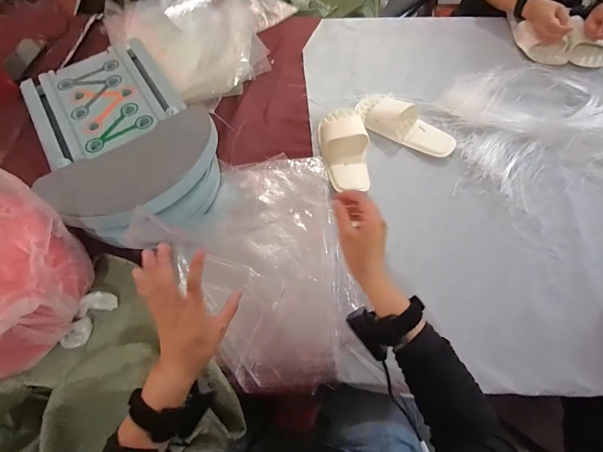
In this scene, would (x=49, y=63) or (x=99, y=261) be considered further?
(x=49, y=63)

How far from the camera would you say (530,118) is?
0.700 metres

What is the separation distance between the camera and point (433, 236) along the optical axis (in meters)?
0.624

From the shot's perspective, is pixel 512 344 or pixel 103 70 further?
pixel 103 70

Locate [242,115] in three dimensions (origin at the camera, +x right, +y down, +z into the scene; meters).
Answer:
(-0.138, -0.258, 0.762)

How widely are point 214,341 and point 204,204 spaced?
30.1 centimetres

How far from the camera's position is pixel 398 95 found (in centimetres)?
76.7

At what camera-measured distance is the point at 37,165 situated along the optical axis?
0.683 meters

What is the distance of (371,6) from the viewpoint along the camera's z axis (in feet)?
3.515

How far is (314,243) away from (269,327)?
16.8 cm

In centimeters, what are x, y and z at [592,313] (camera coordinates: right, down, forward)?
(46.9, 14.1, 52.6)

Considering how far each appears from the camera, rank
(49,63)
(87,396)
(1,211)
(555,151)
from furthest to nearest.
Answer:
1. (49,63)
2. (555,151)
3. (87,396)
4. (1,211)

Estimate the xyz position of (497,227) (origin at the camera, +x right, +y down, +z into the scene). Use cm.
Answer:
(37.1, 0.4, 61.9)

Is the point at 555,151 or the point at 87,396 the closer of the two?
the point at 87,396

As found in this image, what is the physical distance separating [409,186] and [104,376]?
644 mm

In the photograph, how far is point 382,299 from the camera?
0.402 meters

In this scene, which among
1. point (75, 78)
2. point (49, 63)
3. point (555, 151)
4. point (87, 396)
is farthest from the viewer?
point (49, 63)

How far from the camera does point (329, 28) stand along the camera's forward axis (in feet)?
2.946

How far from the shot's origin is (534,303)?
0.546 metres

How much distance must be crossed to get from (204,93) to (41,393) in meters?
0.676

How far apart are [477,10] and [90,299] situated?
1331mm

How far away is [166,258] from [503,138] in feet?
2.318

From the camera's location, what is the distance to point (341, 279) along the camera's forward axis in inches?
22.51
